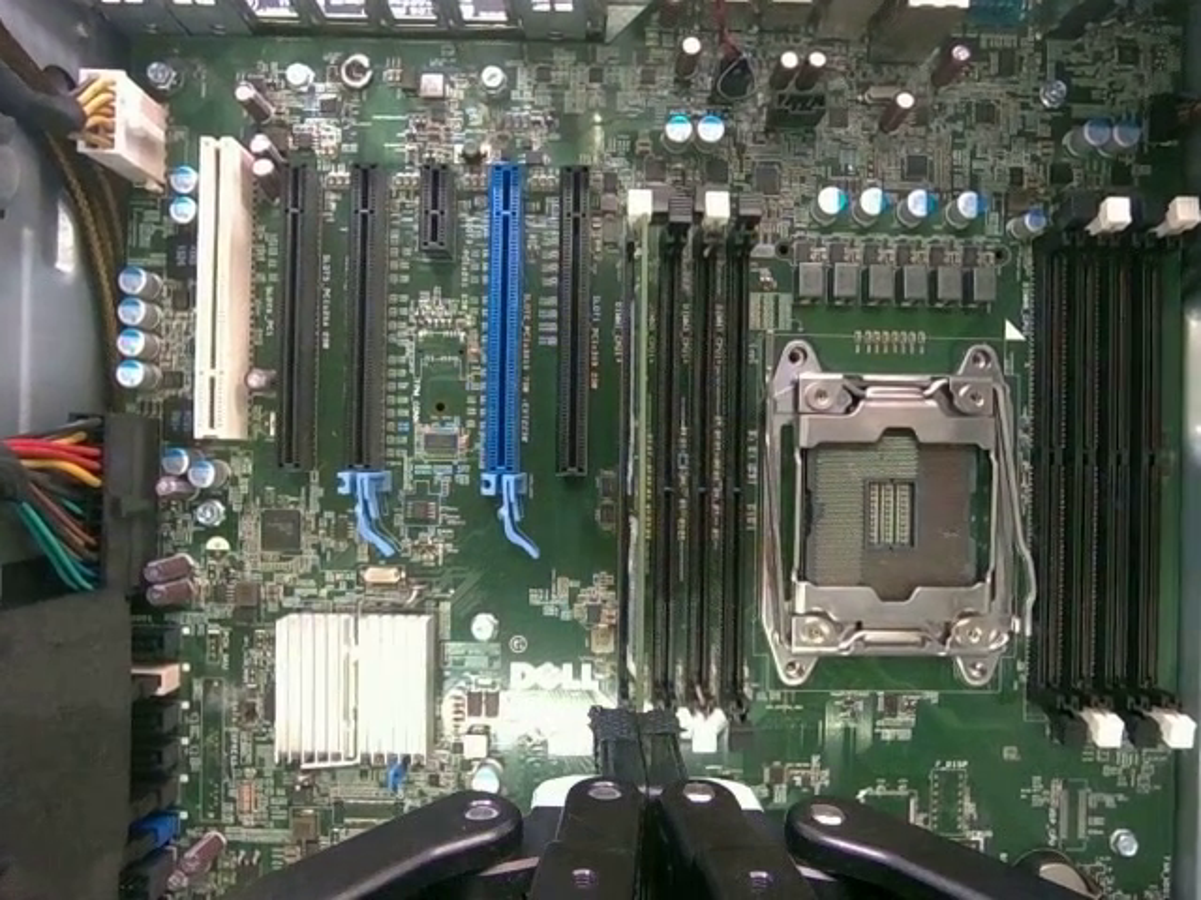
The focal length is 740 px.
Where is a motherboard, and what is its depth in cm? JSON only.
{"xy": [702, 364], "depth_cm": 22.2}
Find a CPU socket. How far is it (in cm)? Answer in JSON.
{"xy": [894, 554], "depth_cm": 22.0}
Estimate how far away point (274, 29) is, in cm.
22.0
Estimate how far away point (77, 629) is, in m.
0.178
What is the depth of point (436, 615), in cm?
22.1
